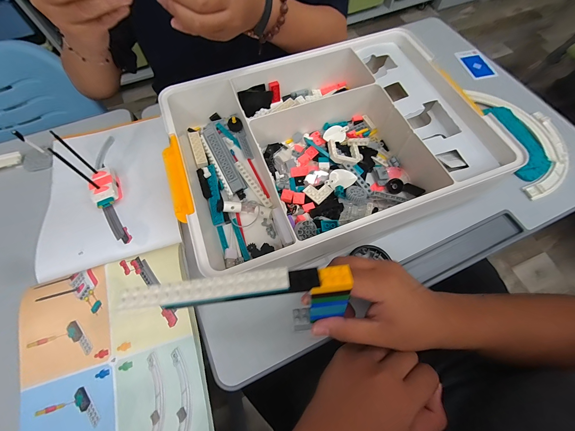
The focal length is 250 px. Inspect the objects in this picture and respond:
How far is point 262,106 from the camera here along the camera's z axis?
0.430m

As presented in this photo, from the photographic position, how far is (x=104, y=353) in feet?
0.927

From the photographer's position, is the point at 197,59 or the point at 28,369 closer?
the point at 28,369

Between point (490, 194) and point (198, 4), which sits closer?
point (198, 4)

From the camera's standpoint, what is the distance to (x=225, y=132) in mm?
411

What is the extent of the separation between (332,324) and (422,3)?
2074 millimetres

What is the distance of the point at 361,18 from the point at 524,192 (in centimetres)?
159.9

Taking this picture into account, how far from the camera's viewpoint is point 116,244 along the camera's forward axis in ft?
1.099

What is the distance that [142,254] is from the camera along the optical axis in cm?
32.3

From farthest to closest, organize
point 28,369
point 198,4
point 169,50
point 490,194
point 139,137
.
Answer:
point 169,50
point 139,137
point 490,194
point 28,369
point 198,4

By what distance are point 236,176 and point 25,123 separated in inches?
23.15

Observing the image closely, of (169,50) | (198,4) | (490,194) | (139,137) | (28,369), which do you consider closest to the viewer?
(198,4)

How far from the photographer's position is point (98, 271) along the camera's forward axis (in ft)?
1.031

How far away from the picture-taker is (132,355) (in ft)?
0.928

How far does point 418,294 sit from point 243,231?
0.223m

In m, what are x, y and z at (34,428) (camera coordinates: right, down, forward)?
(-0.261, 0.219, 0.253)

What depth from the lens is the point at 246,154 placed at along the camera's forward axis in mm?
392

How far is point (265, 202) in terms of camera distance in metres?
0.357

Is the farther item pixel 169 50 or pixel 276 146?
pixel 169 50

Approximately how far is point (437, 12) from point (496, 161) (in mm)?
1850

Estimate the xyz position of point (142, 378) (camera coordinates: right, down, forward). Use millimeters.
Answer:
(-161, 182, 273)

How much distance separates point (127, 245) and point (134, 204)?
0.063 m

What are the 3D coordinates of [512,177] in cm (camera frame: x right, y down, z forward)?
(35.9, -6.1, 39.1)
